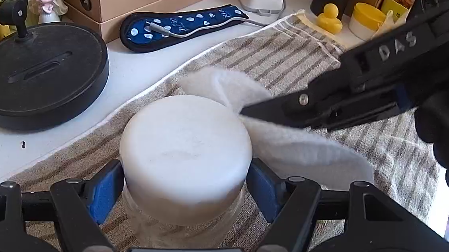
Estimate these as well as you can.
**Question:** Suppose a radar at the camera lens pinged once. Would the echo off the yellow duck arrive before the echo off the white lid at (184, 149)?
**Answer:** No

**Question:** Scanning the photo from right to left, which object comes up first: the white lid or the yellow duck?
**Answer:** The yellow duck

**Question:** In a left-right mirrored copy of the photo, which side of the yellow duck is the white lid on, right or left?
**Answer:** Right

**Question:** A robot reported the yellow duck as the less distant object compared with the white lid. Was that report accurate?
**Answer:** No

